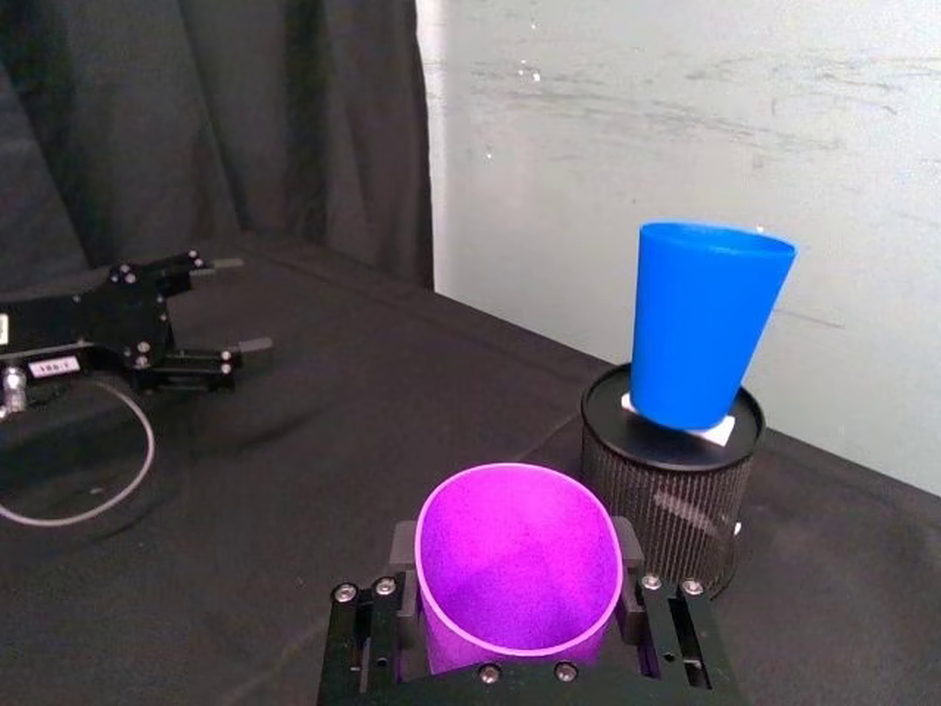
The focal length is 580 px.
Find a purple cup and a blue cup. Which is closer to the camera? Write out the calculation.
Purple cup: pixel (518, 550), depth ≈ 17.0 cm
Blue cup: pixel (710, 280), depth ≈ 22.0 cm
Depths: 17.0 < 22.0
Answer: purple cup
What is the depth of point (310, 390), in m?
0.47
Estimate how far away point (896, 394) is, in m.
0.62
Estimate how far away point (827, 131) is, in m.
0.56
